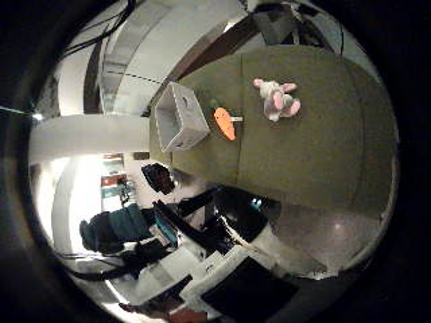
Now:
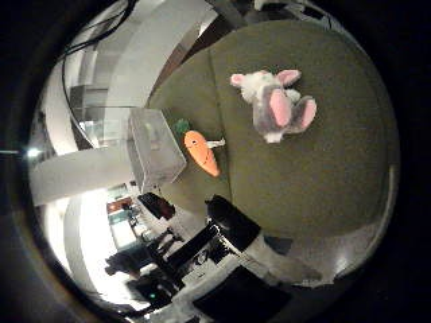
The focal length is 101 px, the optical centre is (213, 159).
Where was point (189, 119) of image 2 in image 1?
[218, 100]
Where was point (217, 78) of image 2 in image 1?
[244, 78]
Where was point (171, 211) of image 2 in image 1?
[171, 186]
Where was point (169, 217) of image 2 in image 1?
[167, 191]
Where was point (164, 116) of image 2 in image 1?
[196, 95]
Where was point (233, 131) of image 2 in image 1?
[249, 113]
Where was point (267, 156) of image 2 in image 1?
[268, 130]
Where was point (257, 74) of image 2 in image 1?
[271, 82]
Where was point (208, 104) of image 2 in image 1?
[235, 93]
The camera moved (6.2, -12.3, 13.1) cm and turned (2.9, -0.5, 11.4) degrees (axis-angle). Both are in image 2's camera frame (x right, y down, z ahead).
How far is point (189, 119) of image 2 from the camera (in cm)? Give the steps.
Match in image 1: (218, 100)
Lens distortion: too large to triangulate
Estimated depth ≈ 36.4 cm
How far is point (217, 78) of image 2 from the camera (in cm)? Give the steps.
Match in image 1: (244, 78)
Lens distortion: too large to triangulate
Estimated depth ≈ 26.7 cm
